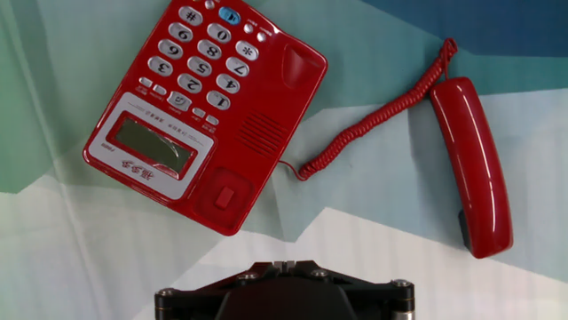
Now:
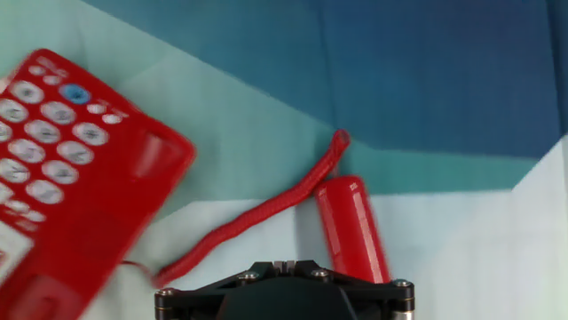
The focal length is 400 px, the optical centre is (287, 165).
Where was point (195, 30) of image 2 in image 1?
out of view
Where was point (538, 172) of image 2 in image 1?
out of view
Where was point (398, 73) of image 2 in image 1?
out of view
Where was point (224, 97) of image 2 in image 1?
[345, 15]
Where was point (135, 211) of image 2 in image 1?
[287, 114]
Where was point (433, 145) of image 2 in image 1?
[526, 48]
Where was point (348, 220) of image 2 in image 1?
[461, 114]
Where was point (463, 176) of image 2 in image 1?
[552, 75]
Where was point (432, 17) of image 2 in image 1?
out of view
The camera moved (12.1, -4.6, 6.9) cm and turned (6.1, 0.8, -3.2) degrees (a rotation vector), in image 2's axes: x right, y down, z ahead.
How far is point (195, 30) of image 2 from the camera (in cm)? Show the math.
Match in image 1: out of view, so can't triangulate
Depth by eye ≈ 36.5 cm
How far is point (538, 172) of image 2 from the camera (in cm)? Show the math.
Match in image 1: out of view, so can't triangulate
Depth by eye ≈ 38.7 cm
